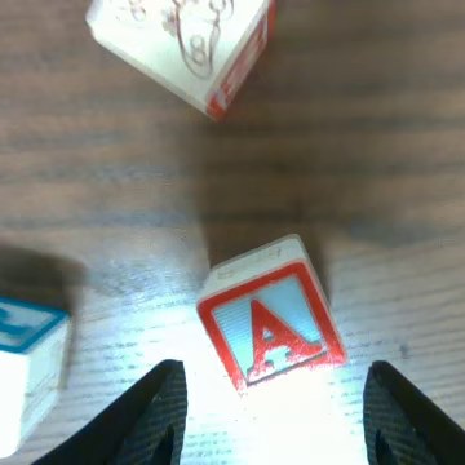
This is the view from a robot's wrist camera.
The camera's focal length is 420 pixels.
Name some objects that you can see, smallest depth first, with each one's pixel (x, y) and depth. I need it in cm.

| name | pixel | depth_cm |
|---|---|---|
| alphabet block | [200, 51] | 9.1 |
| alphabet block | [265, 313] | 10.2 |

